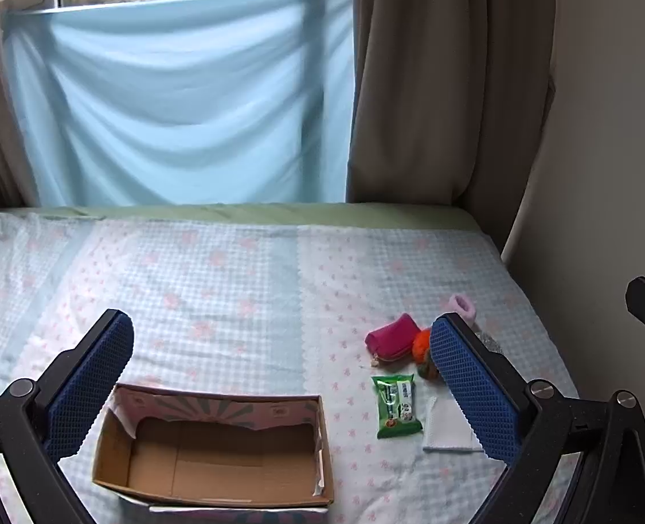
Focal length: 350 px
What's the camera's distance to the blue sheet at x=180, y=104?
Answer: 97.1cm
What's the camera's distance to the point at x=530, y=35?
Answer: 67.8cm
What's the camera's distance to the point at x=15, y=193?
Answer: 91.3cm
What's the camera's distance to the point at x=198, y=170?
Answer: 113.1cm
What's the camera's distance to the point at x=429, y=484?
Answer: 46.1cm
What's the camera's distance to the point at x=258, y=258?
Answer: 82.5cm
